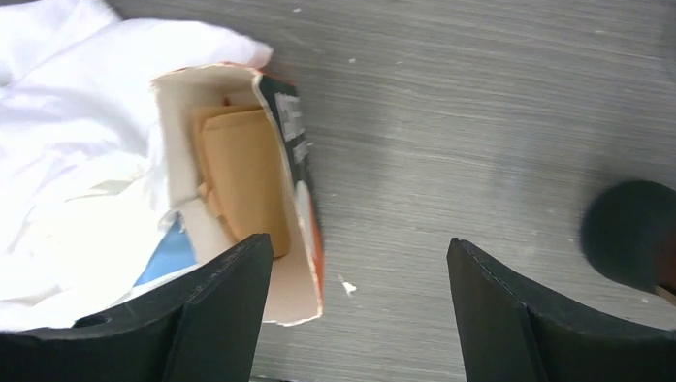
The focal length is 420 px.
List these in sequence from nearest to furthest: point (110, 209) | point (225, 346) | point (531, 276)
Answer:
1. point (225, 346)
2. point (110, 209)
3. point (531, 276)

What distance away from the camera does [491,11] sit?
317mm

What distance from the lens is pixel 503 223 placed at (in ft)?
1.143

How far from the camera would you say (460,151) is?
33.8cm

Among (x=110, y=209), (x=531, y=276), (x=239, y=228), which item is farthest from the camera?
(x=531, y=276)

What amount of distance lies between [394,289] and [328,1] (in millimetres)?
240

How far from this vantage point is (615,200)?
0.333 metres

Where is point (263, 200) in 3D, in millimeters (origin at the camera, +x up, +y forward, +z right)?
(-6, 264, -46)

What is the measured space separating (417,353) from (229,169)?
24.6 cm

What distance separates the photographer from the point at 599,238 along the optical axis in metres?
0.328

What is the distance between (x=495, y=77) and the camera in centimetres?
32.6

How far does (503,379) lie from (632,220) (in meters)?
0.287

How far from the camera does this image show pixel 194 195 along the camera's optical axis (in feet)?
0.770

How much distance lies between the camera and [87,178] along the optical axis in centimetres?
27.4

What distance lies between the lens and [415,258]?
0.356 metres

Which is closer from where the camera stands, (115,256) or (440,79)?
(115,256)

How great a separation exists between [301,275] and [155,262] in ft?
0.398

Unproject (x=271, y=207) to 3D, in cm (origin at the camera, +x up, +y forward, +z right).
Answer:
(-1.1, 26.8, -4.2)

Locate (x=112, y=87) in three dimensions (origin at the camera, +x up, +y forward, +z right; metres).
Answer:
(0.074, 0.309, -0.161)

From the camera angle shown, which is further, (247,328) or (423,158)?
(423,158)

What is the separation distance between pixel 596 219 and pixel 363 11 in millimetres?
255

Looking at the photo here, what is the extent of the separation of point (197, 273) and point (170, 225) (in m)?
0.204

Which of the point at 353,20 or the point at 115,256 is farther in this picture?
the point at 353,20
